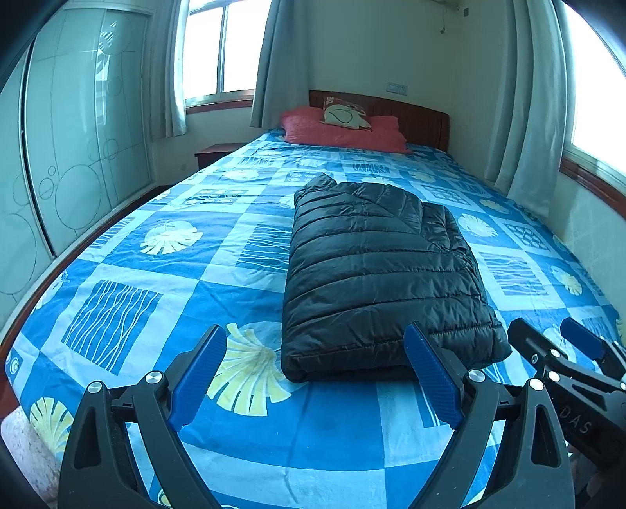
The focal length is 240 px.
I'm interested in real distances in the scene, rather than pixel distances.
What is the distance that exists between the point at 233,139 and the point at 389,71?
1.41 meters

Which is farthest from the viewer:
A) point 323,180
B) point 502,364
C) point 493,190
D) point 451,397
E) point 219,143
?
point 219,143

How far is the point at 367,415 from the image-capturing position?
0.19 meters

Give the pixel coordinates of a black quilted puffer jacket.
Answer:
(375, 269)

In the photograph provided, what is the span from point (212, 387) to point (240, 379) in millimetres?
30

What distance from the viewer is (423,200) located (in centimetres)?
65.7

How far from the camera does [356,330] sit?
19.2 cm

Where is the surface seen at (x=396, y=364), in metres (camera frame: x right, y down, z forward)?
(0.071, 0.091, 0.191)

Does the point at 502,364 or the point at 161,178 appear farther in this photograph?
the point at 161,178

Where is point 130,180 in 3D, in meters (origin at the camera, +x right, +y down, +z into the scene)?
(-1.743, -0.764, 1.663)

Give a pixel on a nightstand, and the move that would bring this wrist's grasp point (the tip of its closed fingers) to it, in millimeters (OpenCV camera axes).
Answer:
(215, 153), offset (-740, -835, 1409)

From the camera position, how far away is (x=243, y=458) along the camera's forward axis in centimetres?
14.5

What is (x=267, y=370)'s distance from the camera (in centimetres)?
22.5

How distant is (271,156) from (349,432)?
3.522 ft

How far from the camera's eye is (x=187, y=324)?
259 millimetres

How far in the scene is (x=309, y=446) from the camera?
0.530 feet

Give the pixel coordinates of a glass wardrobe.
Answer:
(78, 137)

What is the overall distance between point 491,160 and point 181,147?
2.38 meters

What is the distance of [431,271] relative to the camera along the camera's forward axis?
23.0 cm

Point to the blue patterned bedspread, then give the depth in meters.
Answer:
(164,274), 0.322 meters

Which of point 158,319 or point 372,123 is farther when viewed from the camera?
point 372,123
